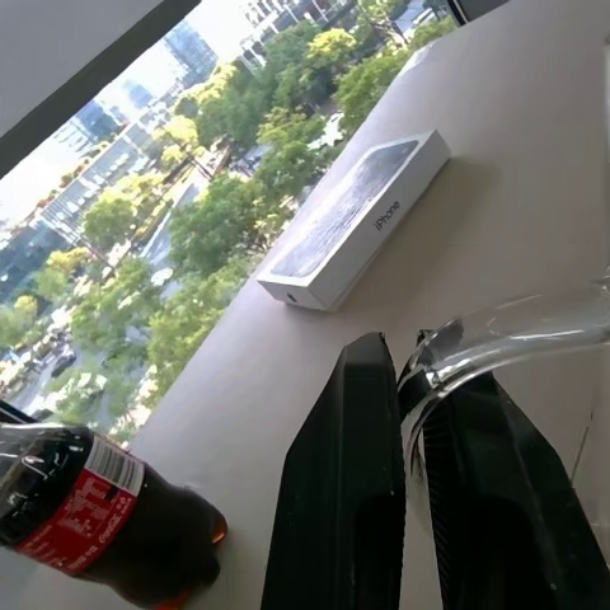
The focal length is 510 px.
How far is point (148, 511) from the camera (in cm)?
24.5
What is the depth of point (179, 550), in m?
0.254
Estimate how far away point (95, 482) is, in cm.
22.5
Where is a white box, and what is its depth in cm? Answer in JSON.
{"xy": [334, 244], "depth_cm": 36.1}
